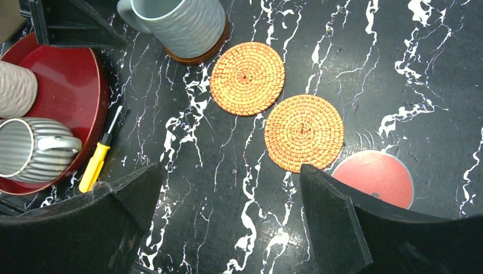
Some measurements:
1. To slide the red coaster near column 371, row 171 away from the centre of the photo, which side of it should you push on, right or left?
left
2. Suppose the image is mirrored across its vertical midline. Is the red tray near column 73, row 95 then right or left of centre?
right
